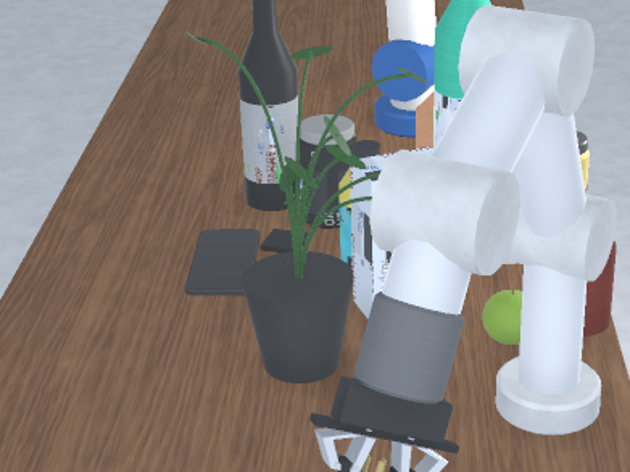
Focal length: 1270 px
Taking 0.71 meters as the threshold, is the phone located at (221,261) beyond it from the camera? Yes.
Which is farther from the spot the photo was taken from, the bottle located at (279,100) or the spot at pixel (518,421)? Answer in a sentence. Checking the bottle located at (279,100) against the spot at pixel (518,421), the farther from the camera turns out to be the bottle located at (279,100).
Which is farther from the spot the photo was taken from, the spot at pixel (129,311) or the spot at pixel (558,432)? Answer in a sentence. Between the spot at pixel (129,311) and the spot at pixel (558,432), the more distant from the lens is the spot at pixel (129,311).
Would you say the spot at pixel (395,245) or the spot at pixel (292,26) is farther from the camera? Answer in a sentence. Between the spot at pixel (395,245) and the spot at pixel (292,26), the more distant from the lens is the spot at pixel (292,26).
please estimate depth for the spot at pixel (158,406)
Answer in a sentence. Relative to the camera, the spot at pixel (158,406) sits at a depth of 1.30 meters.
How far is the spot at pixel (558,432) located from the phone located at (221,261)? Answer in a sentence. A straight line from the spot at pixel (558,432) to the phone located at (221,261) would be 0.50 meters long.
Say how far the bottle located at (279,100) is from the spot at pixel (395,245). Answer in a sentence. The distance from the bottle located at (279,100) to the spot at pixel (395,245) is 0.72 meters.
